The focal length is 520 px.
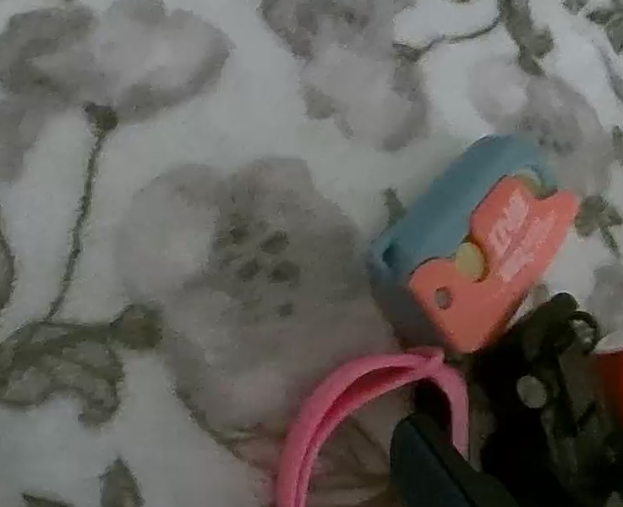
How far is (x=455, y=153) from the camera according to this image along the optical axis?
0.16 metres

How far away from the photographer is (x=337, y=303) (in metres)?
0.14

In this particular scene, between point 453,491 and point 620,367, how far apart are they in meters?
0.10

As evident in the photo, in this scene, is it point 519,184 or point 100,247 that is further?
point 519,184

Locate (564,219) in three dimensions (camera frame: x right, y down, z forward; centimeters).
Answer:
(7.8, -1.1, 14.6)

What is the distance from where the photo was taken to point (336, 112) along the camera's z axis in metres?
0.15

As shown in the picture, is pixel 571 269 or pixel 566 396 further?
pixel 571 269

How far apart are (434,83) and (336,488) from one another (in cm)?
12.7

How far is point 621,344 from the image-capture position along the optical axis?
16.8 cm

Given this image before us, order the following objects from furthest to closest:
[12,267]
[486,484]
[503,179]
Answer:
1. [503,179]
2. [12,267]
3. [486,484]

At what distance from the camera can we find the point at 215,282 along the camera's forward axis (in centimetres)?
12.7

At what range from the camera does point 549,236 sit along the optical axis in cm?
14.2

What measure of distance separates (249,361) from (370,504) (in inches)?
2.04

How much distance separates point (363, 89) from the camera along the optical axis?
0.15 meters

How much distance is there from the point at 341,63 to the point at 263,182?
0.05m

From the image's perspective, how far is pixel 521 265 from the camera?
135 mm

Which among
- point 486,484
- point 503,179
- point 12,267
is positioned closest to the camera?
point 486,484

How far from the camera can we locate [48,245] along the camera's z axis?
0.376ft

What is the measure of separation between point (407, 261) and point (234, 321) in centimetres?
4.5

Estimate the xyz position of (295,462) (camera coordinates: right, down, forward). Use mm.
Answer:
(-2, 48, 113)

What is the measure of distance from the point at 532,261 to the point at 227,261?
0.08 m

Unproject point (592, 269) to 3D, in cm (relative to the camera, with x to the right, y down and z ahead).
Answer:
(10.7, 0.5, 17.4)

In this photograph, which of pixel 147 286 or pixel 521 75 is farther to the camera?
pixel 521 75
